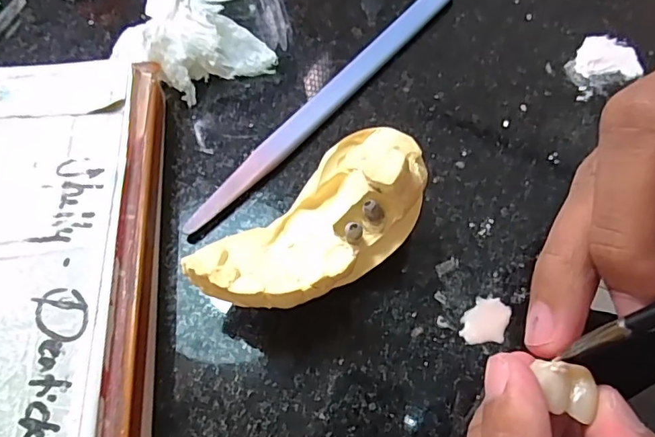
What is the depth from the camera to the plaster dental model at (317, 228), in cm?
14.2
